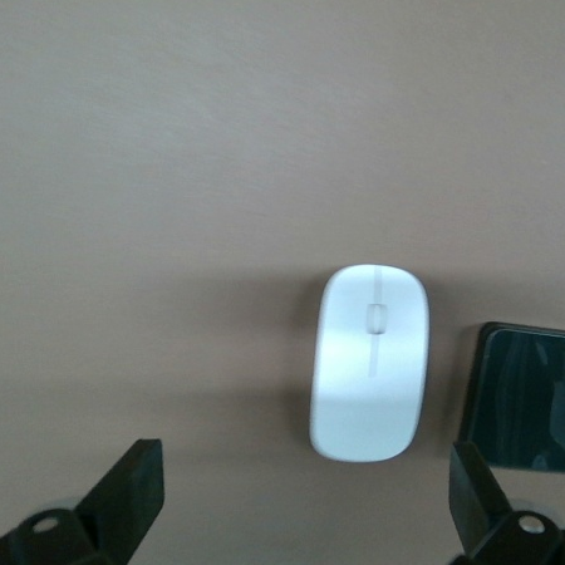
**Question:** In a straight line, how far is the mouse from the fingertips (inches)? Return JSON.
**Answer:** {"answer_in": 4.1}

